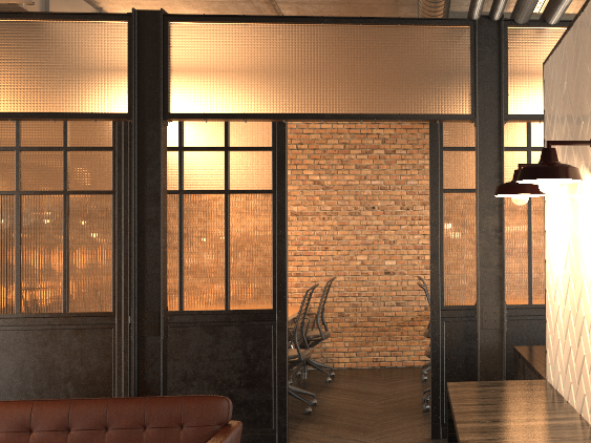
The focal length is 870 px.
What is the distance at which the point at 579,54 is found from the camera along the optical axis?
8.68ft

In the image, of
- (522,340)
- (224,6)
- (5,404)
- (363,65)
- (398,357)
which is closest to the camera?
(5,404)

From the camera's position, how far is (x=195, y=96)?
536 centimetres

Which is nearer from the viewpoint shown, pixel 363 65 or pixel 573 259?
pixel 573 259

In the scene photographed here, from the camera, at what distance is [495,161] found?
16.8ft

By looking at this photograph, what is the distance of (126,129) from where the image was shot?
21.2ft

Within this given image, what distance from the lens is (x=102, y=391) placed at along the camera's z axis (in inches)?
255

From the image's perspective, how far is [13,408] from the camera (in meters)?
4.72

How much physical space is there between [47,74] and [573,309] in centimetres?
371

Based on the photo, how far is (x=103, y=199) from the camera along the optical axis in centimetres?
651

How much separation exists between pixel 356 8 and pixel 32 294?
2987mm

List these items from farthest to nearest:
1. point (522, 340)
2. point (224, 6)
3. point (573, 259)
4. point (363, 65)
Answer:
point (224, 6), point (522, 340), point (363, 65), point (573, 259)

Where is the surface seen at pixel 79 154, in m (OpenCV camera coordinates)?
(-1.43, -0.46, 6.54)

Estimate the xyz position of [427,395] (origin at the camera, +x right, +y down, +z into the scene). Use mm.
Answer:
(1210, 1595, 7947)

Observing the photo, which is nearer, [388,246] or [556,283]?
[556,283]

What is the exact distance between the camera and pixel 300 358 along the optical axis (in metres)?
7.31

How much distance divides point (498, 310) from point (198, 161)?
246 cm

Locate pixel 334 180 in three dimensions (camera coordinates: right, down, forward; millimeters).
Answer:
(458, -468, 10041)

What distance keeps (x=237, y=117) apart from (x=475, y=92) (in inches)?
54.6

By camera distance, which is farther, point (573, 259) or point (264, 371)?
point (264, 371)

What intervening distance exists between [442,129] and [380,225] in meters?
3.83

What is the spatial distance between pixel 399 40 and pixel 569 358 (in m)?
2.84

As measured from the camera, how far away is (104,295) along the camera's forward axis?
6489mm
